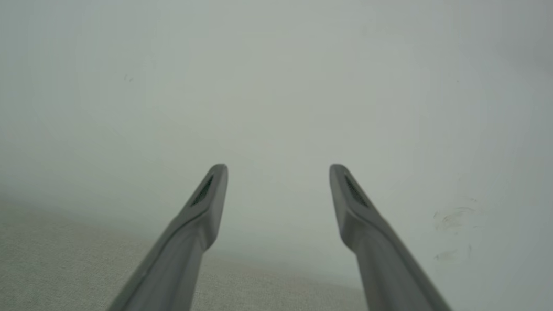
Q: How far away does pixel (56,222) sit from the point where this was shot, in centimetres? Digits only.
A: 41.5
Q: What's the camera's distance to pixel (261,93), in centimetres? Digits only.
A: 50.2
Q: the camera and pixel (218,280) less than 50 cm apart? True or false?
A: True.
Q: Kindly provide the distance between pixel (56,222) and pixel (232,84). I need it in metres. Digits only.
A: 0.387
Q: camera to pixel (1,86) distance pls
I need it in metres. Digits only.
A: 0.534
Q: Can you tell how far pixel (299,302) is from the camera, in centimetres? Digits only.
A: 37.9
